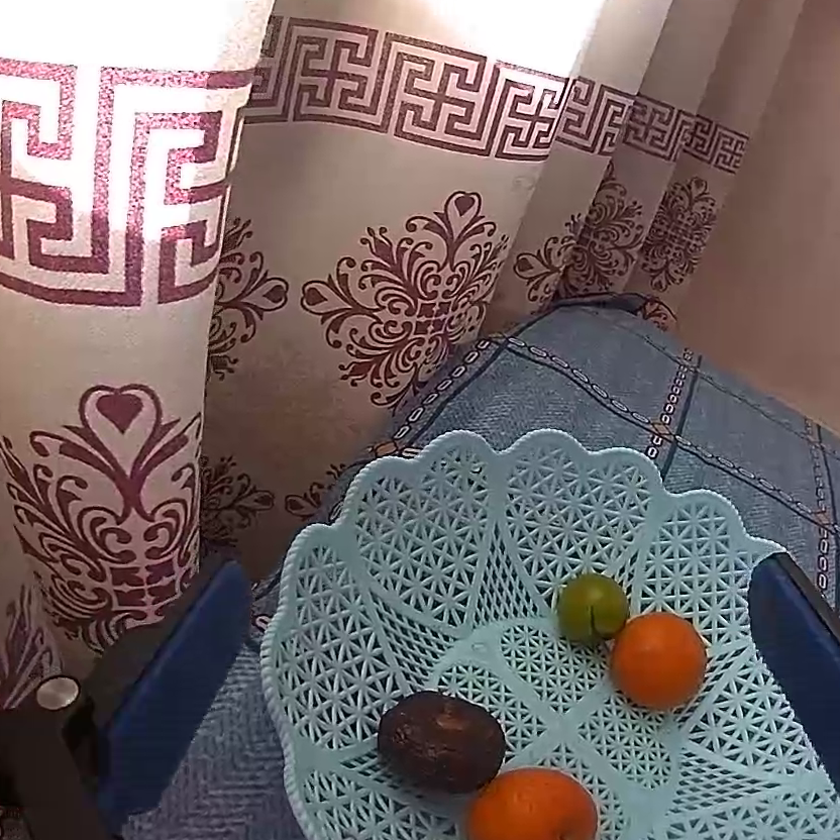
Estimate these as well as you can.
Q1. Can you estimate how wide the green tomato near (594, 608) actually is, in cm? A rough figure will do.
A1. About 3 cm

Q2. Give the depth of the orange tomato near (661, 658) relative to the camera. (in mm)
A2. About 211 mm

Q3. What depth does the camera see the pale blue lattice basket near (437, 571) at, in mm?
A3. About 231 mm

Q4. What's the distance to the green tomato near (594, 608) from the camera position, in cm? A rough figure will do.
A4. About 23 cm

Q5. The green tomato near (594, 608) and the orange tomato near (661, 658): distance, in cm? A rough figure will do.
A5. About 3 cm

